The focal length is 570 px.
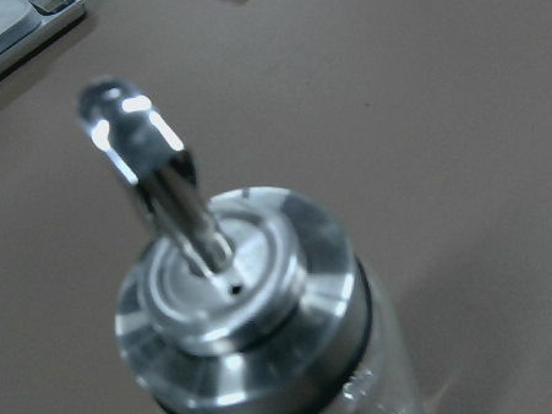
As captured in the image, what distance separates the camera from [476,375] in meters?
0.248

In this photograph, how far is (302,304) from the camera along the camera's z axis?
111mm

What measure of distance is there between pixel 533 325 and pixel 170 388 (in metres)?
0.197

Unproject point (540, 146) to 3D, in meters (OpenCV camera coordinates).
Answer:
(0.147, -0.034, 0.312)

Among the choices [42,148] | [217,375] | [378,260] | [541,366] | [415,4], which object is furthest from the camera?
[42,148]

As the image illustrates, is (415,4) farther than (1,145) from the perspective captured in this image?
No

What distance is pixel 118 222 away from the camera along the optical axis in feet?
1.240

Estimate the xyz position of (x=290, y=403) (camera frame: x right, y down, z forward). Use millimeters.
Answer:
(3, 39, 112)

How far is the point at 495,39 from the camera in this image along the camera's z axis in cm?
37.5

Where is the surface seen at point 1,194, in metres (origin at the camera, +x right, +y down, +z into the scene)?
(-0.209, -0.010, 0.436)

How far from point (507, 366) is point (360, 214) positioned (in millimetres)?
113

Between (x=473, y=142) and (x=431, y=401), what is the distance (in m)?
0.154

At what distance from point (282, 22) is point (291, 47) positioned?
3.8 cm

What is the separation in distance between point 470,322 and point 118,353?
188mm

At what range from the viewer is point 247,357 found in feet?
0.359

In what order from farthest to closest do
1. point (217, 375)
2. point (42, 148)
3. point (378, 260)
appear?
point (42, 148) > point (378, 260) > point (217, 375)

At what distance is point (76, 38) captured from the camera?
0.555 meters

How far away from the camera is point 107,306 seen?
0.337 metres

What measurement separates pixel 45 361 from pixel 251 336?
0.260m

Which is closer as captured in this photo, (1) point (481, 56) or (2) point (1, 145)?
(1) point (481, 56)

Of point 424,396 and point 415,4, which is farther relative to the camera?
point 415,4

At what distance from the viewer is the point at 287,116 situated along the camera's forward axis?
1.282 feet

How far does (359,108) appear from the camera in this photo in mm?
374
